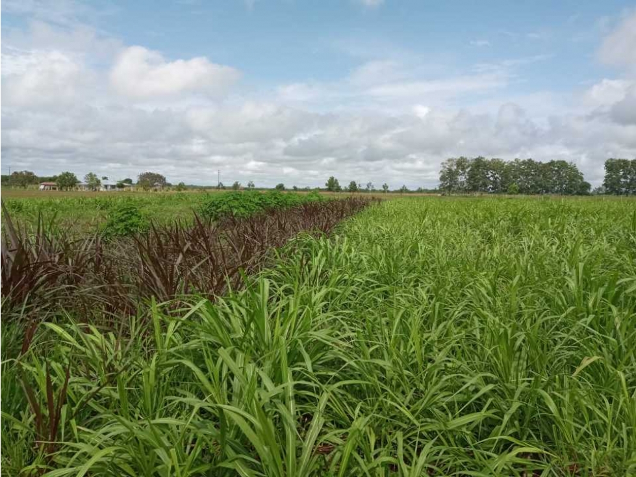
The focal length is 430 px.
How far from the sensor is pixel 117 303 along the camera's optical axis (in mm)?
3242

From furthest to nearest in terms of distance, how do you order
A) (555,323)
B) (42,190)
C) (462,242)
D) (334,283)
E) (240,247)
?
(42,190) → (462,242) → (240,247) → (334,283) → (555,323)

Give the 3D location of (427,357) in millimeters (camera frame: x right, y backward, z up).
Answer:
(623, -2473, -680)

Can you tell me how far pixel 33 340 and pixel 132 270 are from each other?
4.60ft

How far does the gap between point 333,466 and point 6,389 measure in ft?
5.45

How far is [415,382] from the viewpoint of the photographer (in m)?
2.13

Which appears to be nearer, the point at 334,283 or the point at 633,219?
the point at 334,283

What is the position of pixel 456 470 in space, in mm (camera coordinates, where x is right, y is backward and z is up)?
(563, -1764, -945)

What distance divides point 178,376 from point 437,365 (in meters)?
1.36

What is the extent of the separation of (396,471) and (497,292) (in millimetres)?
1907

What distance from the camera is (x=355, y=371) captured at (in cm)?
229

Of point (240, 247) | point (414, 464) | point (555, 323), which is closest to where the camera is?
point (414, 464)

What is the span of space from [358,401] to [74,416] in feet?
4.16

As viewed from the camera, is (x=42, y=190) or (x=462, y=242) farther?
(x=42, y=190)

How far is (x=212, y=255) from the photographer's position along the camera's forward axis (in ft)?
13.0

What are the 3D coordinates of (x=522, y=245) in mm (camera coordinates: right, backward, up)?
(2755, -5836, -92)

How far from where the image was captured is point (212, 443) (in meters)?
1.75

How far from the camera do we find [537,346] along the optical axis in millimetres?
2348

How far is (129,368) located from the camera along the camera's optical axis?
2295mm

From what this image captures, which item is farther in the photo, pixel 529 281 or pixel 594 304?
pixel 529 281

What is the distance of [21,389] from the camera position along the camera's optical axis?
212 centimetres

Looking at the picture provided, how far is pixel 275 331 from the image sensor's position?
84.9 inches

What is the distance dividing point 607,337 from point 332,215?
27.5ft
